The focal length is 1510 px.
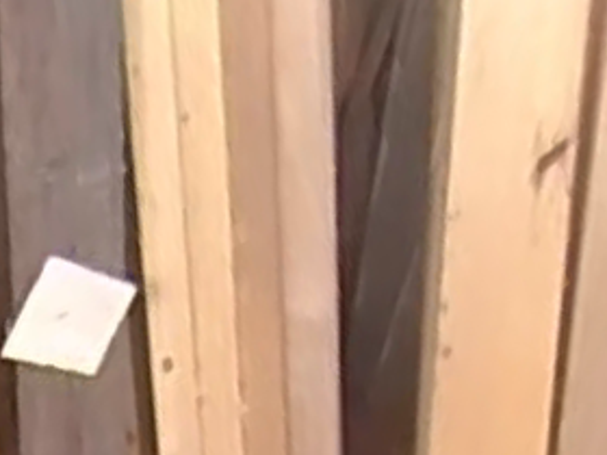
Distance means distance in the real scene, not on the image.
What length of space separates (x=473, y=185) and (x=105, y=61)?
332 millimetres

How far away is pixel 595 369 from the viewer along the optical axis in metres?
1.329

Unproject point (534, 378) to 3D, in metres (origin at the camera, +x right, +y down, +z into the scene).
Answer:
(0.205, 0.134, 1.336)

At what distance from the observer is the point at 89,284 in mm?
1203

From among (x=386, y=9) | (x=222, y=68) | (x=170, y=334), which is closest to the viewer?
(x=222, y=68)

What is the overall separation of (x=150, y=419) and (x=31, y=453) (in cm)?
10.2

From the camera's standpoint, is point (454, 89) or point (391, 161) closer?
point (454, 89)

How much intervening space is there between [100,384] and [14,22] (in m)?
0.327

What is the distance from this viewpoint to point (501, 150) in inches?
49.66

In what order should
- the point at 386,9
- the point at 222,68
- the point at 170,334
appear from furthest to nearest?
the point at 386,9 → the point at 170,334 → the point at 222,68

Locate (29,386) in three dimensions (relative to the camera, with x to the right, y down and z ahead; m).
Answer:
(-0.223, 0.130, 1.268)

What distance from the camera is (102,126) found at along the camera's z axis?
116.4 cm

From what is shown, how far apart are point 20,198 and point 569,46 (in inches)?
17.82

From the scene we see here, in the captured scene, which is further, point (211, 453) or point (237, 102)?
point (211, 453)

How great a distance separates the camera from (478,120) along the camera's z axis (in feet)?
4.118

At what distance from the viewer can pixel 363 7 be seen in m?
1.521

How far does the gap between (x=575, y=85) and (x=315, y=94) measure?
0.217 m

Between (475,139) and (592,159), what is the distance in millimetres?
100

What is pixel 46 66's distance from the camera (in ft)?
3.725

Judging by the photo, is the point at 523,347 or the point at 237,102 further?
the point at 523,347

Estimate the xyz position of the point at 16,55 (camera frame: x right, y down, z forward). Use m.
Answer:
(-0.210, -0.127, 1.138)

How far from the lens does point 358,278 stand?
162.9 cm

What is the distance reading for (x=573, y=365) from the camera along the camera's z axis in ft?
4.365
